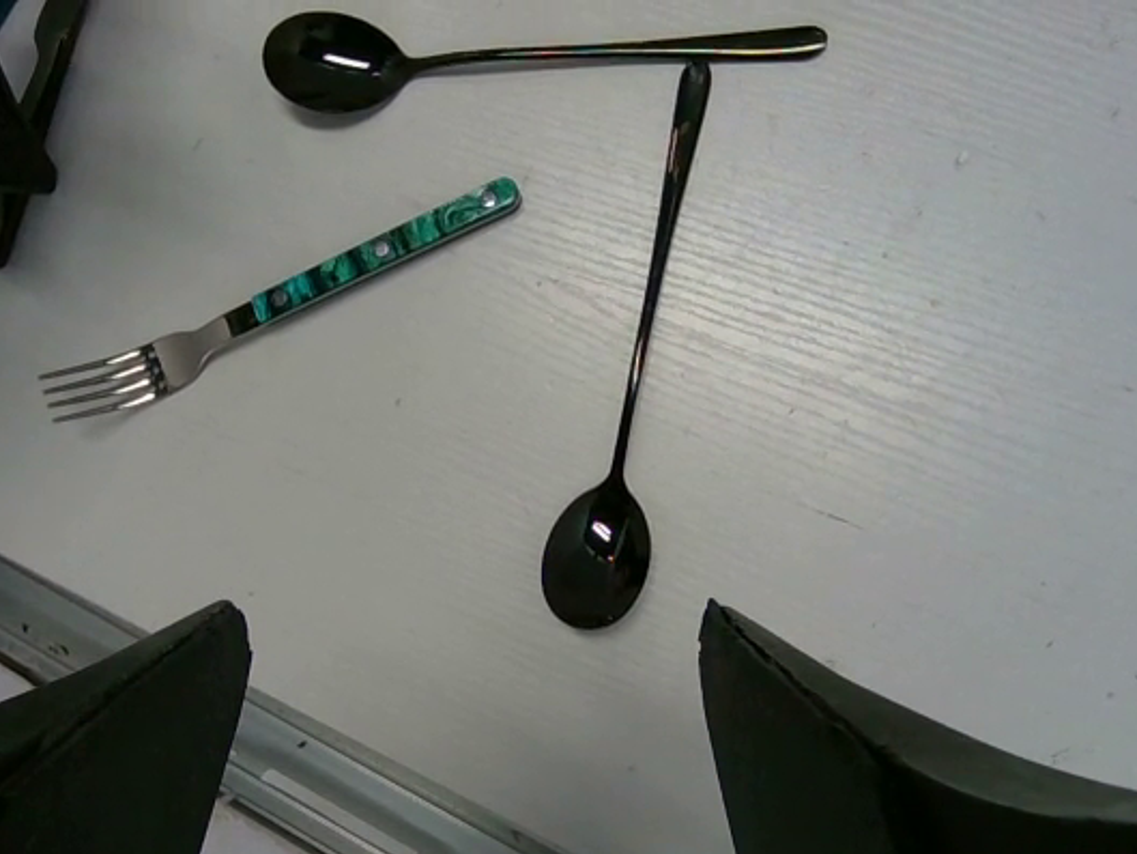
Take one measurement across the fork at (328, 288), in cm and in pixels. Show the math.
True size ~ 21.1 cm
Opposite edges: (52, 408), (517, 207)
Apparent size = sqrt((517 - 52)**2 + (408 - 207)**2) = 507 px
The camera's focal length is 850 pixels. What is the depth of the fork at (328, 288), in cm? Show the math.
Depth = focal length * true size / apparent size = 850 * 21.1 / 507 = 35.4 cm
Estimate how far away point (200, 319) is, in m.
0.358
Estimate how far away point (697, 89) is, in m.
0.305
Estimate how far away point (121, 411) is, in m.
0.368
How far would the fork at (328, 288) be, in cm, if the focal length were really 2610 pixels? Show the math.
Depth = focal length * true size / apparent size = 2610 * 21.1 / 507 = 108.6 cm
